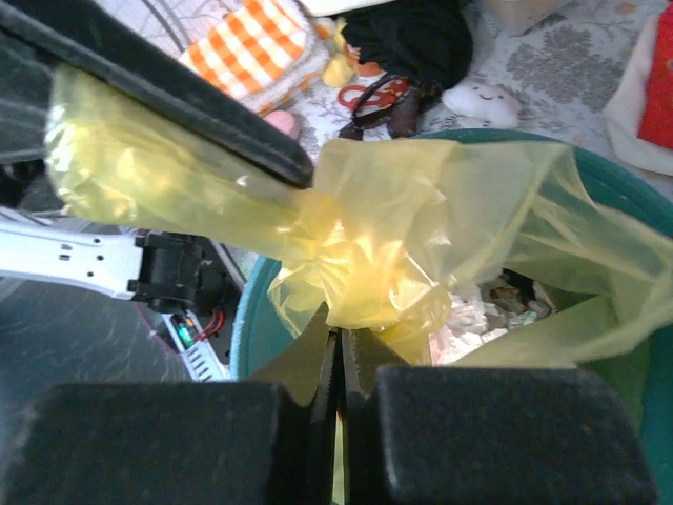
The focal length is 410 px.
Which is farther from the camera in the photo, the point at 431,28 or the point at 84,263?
the point at 431,28

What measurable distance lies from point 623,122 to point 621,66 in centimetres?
10.7

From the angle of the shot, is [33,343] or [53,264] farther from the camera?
[33,343]

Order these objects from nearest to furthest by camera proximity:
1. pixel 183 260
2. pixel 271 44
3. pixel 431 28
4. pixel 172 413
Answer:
pixel 172 413, pixel 183 260, pixel 431 28, pixel 271 44

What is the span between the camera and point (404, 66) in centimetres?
52.2

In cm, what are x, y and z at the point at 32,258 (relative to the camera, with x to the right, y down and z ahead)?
(-27.4, 0.0, 36.1)

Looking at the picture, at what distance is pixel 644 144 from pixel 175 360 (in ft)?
2.02

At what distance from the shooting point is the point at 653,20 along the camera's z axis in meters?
0.45

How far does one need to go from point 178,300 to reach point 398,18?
0.43 metres

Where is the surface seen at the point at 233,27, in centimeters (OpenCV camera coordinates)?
(-15.1, -33.4, 58.8)

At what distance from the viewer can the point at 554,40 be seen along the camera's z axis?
516mm

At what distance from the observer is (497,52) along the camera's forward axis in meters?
0.53

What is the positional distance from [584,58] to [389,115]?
0.808 feet

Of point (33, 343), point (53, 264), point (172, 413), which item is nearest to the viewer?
point (172, 413)

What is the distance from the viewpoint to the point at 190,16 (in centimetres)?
59.5

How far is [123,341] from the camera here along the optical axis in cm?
58.9

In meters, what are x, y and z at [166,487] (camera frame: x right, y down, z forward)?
(-0.015, 0.020, 0.035)

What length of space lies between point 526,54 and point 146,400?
615 mm

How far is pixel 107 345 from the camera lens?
59.6 cm

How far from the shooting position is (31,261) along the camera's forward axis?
36.1 centimetres

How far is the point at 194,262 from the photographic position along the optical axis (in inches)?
17.63

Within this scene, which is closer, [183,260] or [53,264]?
[53,264]

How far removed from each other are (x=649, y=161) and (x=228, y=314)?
51.9 cm
